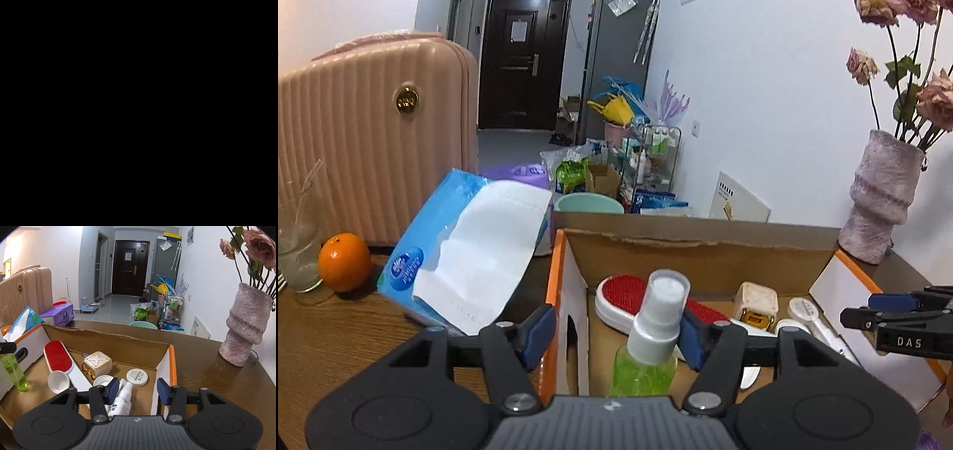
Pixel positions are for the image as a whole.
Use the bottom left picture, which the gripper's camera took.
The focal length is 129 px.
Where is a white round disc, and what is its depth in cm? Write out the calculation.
Pixel: (137, 377)
Edge pixels: (128, 371), (146, 383)
Apparent size = √((146 − 128)² + (383 − 371)²) = 22 px
Actual size ≈ 4.1 cm
Distance from the camera = focal length × actual size ÷ apparent size = 129 × 4.1 ÷ 22 = 24.0 cm
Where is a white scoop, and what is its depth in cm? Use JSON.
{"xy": [57, 383], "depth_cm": 18.6}
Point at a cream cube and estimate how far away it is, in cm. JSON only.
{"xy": [98, 364], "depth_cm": 22.2}
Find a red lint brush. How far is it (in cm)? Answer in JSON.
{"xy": [57, 358], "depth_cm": 22.5}
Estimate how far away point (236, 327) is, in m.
0.277
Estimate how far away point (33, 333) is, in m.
0.236
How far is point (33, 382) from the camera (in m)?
0.194
